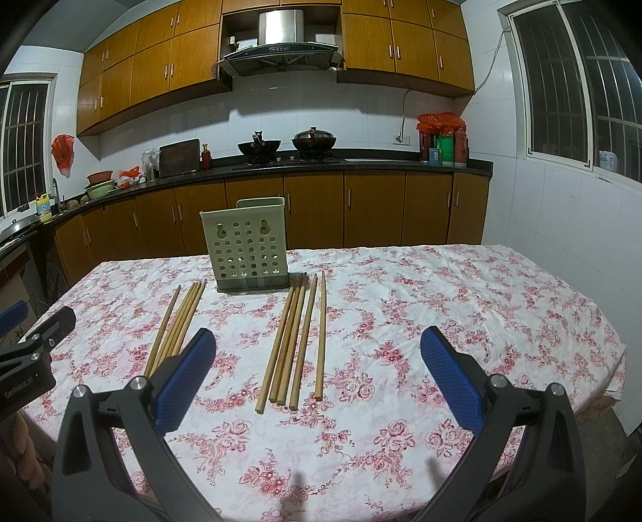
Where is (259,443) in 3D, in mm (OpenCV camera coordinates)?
(-54, 162, 173)

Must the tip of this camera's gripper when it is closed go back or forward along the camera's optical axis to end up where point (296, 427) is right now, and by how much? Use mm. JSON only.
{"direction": "forward", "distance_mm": 63}

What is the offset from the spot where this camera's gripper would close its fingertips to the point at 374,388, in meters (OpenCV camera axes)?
(0.057, 0.096, 0.102)

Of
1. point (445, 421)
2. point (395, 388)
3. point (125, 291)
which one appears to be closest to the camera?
point (445, 421)

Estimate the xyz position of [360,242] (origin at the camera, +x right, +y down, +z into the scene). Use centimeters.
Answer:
(28.3, -13.4, 169.1)

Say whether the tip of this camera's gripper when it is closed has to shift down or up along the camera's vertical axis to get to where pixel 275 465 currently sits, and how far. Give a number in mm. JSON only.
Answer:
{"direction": "down", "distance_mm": 135}

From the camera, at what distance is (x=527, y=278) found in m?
0.416

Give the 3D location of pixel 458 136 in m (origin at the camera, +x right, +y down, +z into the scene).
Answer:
(1.188, -1.076, 1.667)

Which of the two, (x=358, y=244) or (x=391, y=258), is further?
(x=358, y=244)

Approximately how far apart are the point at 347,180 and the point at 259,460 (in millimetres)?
1536

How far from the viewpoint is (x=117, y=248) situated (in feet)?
5.103

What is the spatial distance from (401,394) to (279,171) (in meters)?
1.463

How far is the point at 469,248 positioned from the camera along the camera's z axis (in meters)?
0.577

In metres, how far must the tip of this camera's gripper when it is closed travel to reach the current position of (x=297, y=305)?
0.241

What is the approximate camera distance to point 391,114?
5.983 ft

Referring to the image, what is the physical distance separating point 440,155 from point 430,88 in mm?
636

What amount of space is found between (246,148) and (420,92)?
5.345ft

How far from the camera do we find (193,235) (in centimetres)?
157.5

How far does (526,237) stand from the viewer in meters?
1.228

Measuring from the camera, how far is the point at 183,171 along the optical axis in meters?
1.835

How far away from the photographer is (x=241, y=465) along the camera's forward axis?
0.150m

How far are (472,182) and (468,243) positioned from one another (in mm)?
500

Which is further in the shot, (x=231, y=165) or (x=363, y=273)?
(x=231, y=165)

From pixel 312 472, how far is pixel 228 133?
223.7cm

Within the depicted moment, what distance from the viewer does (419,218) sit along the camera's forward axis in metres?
1.638

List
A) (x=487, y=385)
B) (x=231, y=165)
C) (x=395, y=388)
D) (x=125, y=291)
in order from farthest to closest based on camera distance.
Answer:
(x=231, y=165), (x=125, y=291), (x=395, y=388), (x=487, y=385)
